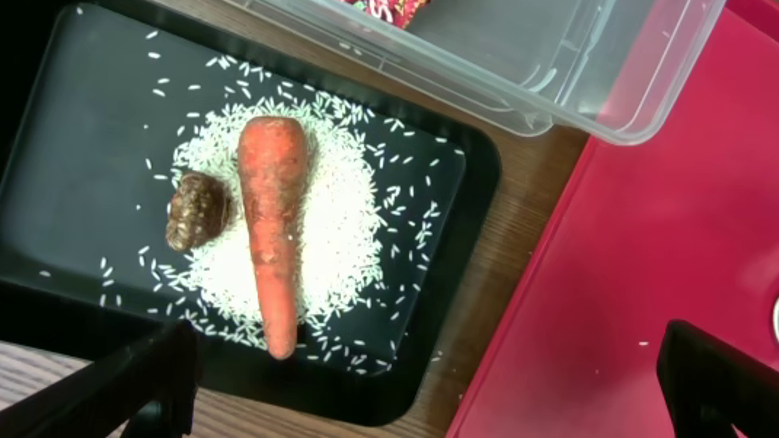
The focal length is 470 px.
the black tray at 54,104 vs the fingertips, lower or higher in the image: Higher.
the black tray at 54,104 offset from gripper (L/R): 20.9 centimeters to the left.
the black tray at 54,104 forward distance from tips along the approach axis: 17.8 centimeters.
